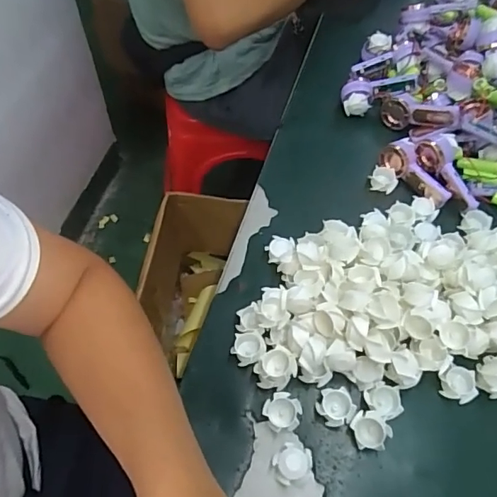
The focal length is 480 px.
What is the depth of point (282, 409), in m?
0.41
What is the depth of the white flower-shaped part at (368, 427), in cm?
41.3
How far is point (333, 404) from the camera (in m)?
0.42
